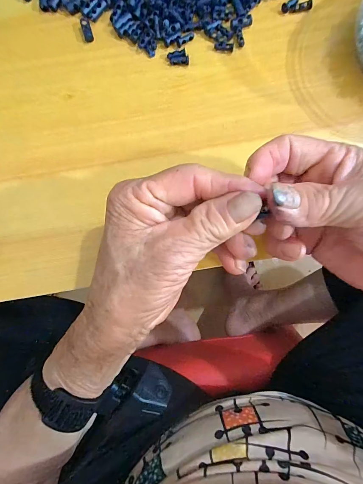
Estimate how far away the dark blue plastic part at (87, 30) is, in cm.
24.6
